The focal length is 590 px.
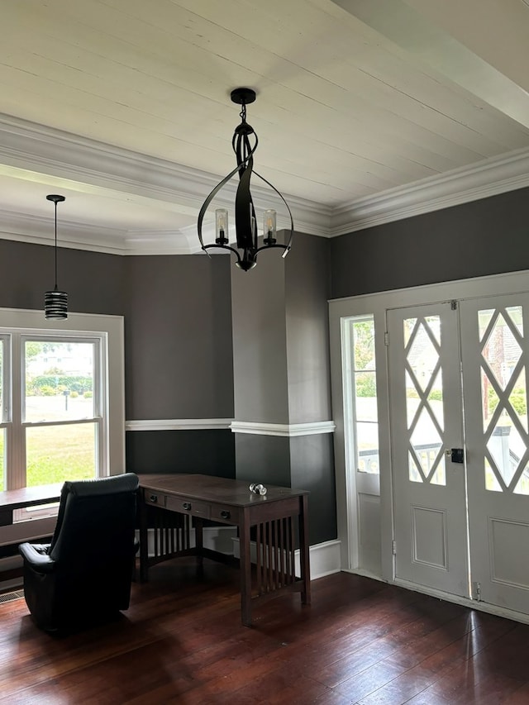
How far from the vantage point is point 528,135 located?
334 cm

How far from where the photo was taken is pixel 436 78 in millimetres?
2654

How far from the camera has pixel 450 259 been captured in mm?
4043

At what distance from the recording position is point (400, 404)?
4.29m

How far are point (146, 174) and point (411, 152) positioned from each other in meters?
1.60

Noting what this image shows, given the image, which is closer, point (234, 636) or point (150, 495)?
point (234, 636)

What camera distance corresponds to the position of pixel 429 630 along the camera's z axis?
138 inches

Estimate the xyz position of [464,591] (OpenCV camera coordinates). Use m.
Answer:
(1.31, 1.57, 3.90)

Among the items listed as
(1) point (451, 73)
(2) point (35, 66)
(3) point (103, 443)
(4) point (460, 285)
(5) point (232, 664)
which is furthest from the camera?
(3) point (103, 443)

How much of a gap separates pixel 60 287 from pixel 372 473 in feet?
9.53

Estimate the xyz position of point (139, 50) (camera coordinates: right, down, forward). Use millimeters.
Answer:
(-505, -1220, 2391)

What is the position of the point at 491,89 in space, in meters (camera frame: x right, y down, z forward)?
(0.81, -0.94, 2.12)

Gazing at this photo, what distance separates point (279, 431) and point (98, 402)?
1.68 metres

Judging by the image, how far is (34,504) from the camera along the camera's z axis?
4102 mm

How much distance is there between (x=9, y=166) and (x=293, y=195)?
1970mm

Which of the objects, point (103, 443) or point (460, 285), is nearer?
point (460, 285)

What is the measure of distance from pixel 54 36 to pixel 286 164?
170 centimetres

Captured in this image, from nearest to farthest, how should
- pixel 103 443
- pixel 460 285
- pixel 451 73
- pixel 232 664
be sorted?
pixel 451 73, pixel 232 664, pixel 460 285, pixel 103 443

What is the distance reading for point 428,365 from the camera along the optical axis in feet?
13.6

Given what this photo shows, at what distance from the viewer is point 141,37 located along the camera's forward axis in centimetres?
231

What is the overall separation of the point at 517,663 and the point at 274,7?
10.7ft

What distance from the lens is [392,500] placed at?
170 inches

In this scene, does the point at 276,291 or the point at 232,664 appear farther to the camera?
the point at 276,291
